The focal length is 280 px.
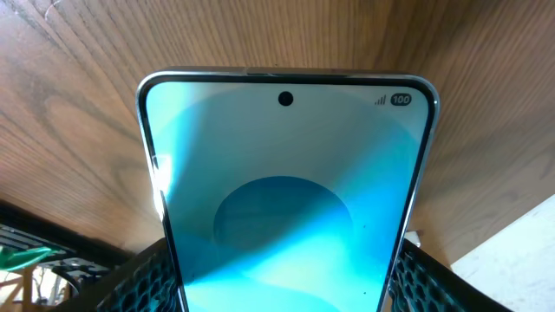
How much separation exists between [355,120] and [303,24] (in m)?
0.128

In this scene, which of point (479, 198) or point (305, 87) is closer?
point (305, 87)

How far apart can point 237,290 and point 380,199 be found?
56 mm

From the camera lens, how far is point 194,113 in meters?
0.068

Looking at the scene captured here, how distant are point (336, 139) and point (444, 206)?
1.540 feet

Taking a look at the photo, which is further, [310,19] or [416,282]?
[310,19]

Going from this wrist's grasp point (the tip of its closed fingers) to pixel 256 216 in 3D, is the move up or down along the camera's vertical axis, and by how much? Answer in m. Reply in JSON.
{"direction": "up", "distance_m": 0.017}

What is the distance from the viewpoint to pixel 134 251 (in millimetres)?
484

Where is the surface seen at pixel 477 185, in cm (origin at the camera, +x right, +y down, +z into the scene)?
(28.1, 4.1, 39.7)

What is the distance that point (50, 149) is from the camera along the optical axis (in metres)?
0.246

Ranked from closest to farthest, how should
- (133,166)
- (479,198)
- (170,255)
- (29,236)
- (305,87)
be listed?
(305,87) < (170,255) < (133,166) < (29,236) < (479,198)

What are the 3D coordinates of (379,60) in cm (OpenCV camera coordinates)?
(7.1, -6.9, 20.1)

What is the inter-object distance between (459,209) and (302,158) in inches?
20.04

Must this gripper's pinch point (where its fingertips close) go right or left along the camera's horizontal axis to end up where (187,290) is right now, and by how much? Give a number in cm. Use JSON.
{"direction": "left", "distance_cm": 3.0}

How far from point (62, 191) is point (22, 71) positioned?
0.551ft

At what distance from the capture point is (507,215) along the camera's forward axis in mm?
532

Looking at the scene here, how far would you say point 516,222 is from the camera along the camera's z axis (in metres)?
0.567

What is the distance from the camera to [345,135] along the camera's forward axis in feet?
0.227

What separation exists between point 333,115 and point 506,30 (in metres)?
0.203

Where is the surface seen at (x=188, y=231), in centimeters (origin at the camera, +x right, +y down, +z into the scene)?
(-2.7, 2.3, 8.4)

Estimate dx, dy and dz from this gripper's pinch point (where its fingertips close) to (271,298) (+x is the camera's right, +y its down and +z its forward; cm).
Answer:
(-0.2, 1.5, 0.0)

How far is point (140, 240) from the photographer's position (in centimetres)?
44.4

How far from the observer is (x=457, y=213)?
0.491 metres

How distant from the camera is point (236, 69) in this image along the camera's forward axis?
0.067 meters

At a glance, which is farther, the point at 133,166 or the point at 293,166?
the point at 133,166

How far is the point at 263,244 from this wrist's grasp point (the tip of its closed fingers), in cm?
1.3

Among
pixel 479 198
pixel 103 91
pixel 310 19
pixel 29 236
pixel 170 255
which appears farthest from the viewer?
pixel 479 198
